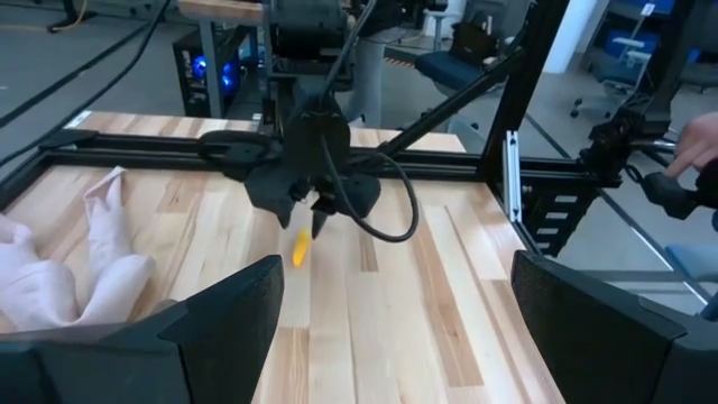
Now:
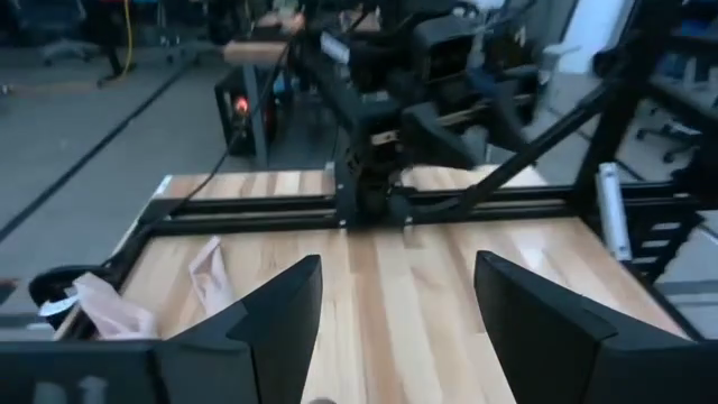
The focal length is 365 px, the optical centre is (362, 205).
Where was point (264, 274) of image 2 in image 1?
[165, 207]
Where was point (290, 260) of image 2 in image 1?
[194, 198]
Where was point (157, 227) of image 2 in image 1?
[59, 154]
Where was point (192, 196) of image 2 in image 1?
[106, 131]
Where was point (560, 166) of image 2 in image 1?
hidden
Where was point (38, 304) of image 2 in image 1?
out of view
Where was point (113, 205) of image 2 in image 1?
hidden
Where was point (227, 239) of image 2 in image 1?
[133, 173]
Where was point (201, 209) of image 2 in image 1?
[112, 143]
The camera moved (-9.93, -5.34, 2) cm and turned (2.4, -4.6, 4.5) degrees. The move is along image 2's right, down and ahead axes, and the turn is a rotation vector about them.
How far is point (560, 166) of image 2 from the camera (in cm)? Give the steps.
Same point in image 1: hidden, so can't triangulate
Depth: about 232.7 cm
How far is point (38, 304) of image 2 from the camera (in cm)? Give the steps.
Same point in image 1: out of view, so can't triangulate
Depth: about 42.8 cm
